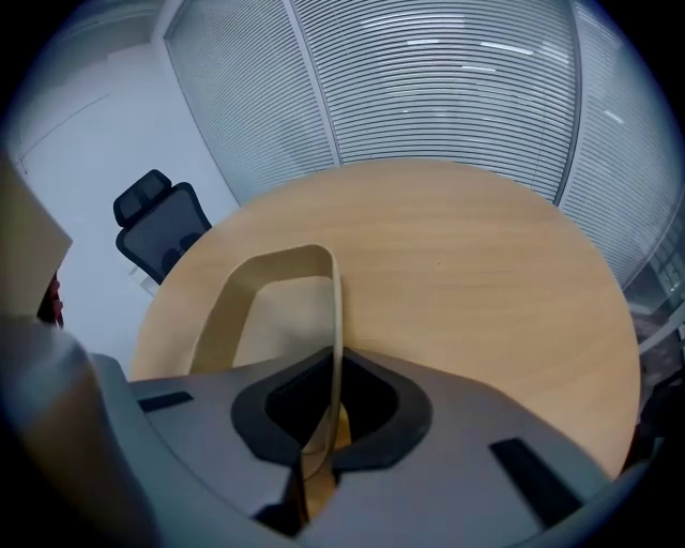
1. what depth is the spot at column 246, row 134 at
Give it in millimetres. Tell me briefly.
The camera is 747 millimeters from the spot at column 246, row 134.
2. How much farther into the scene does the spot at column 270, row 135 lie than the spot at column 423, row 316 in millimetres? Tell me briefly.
Roughly 583 millimeters.
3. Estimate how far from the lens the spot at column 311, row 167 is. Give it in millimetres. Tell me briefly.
Approximately 808 millimeters.
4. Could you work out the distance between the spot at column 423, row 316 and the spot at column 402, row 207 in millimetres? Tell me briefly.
211 millimeters or so.
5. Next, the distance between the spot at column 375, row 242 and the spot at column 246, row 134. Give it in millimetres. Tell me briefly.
Somewhere around 1164 millimeters.
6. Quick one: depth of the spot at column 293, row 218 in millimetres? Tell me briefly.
345 millimeters, roughly.
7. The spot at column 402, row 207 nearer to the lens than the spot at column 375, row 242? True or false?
False
